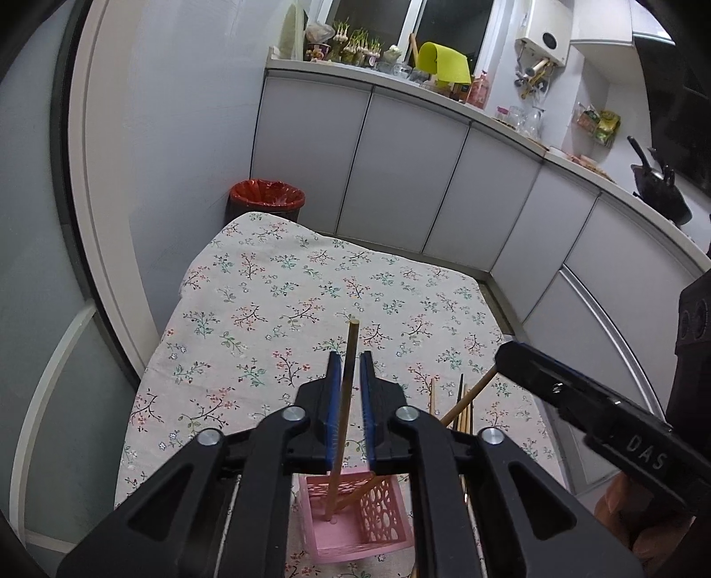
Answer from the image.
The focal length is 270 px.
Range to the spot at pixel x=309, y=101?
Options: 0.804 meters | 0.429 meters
0.804 meters
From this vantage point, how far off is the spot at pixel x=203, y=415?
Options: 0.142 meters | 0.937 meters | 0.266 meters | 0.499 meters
0.266 meters
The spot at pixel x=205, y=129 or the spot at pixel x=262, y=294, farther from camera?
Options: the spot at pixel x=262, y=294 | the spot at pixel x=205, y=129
the spot at pixel x=205, y=129
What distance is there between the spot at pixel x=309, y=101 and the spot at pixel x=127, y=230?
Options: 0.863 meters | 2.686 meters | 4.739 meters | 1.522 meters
0.863 meters
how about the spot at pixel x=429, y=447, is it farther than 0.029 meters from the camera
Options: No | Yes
Yes
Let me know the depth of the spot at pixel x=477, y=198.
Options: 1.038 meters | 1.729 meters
1.038 meters
